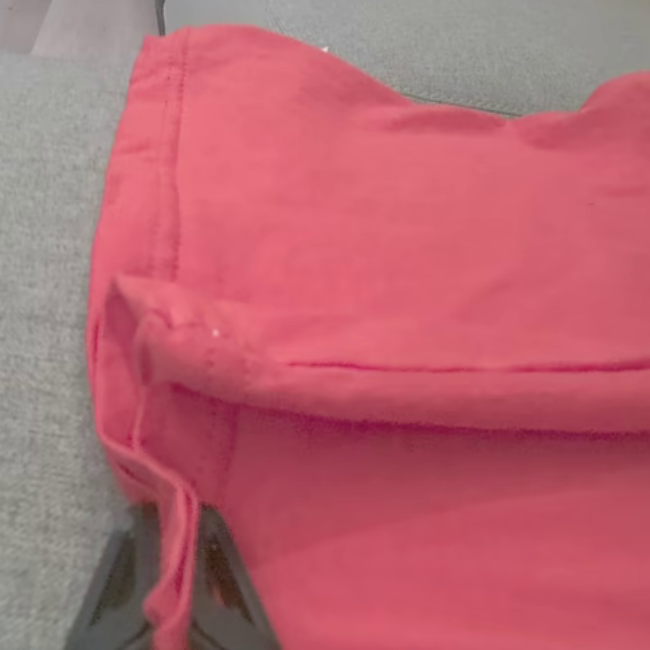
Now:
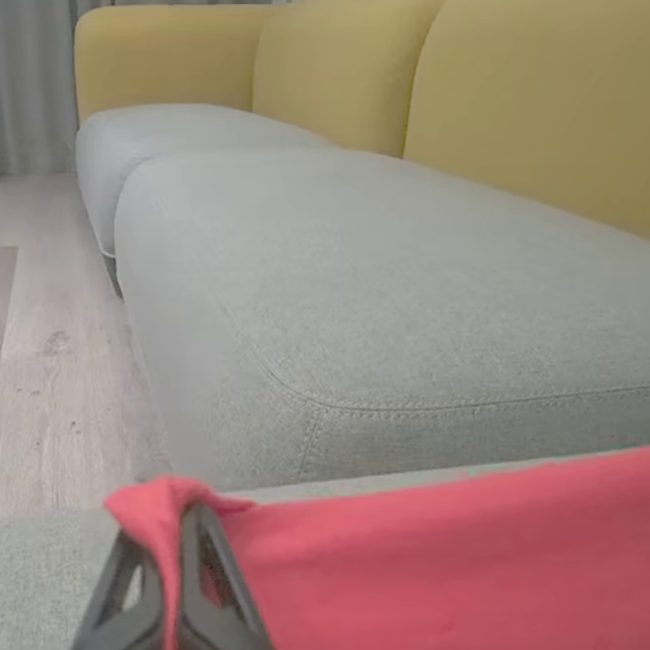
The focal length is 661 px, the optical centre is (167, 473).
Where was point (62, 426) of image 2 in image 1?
hidden
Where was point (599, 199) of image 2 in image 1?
out of view
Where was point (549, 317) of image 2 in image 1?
[600, 66]
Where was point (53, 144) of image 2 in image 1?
out of view
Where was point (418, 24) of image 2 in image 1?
out of view
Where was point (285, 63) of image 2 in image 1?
out of view
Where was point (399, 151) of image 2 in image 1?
out of view
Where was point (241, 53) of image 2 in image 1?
out of view
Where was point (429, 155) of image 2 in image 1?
out of view
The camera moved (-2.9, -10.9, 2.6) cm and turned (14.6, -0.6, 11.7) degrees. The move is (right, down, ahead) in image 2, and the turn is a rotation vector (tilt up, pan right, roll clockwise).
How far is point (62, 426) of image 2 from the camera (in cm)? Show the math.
Match in image 1: hidden, so can't triangulate
Depth by eye ≈ 107.8 cm
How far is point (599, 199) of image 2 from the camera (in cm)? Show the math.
Match in image 1: out of view, so can't triangulate
Depth by eye ≈ 86.3 cm
